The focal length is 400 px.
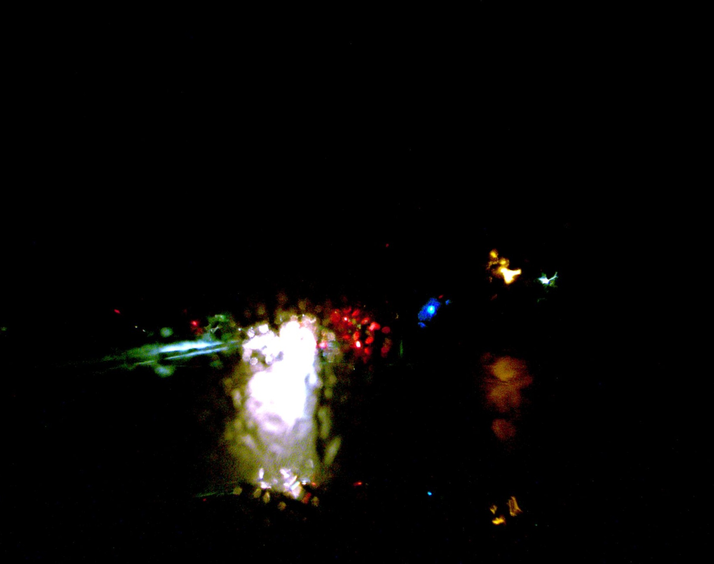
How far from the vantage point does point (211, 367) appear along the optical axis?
47.6ft

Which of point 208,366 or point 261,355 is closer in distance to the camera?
point 208,366

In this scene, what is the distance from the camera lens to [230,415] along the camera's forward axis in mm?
6572

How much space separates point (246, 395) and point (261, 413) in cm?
152

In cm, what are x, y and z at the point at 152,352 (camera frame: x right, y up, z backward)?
(-948, -319, -1760)

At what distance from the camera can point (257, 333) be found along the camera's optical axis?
20.9m

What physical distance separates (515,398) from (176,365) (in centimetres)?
1256

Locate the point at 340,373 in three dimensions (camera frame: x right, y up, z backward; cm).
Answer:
(-52, -280, -1223)

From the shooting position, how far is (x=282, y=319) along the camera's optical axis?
21081mm

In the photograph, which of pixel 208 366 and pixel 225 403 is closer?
pixel 225 403

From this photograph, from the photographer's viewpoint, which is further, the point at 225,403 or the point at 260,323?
the point at 260,323

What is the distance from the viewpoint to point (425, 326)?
4799 centimetres

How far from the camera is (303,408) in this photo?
7140 millimetres

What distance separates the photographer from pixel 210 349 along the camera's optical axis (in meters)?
25.8

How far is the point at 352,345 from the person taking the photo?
12.4 m

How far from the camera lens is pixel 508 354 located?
21401 mm

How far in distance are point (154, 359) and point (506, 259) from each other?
723 inches

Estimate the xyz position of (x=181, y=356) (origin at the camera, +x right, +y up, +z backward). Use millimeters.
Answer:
(-9329, -3855, -20312)

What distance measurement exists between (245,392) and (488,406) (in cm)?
534

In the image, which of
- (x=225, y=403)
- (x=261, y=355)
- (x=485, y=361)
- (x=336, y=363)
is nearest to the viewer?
(x=225, y=403)

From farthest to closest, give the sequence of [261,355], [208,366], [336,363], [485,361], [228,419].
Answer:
1. [261,355]
2. [485,361]
3. [208,366]
4. [336,363]
5. [228,419]

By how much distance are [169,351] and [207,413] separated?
14.7 metres

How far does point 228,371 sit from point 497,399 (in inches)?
357
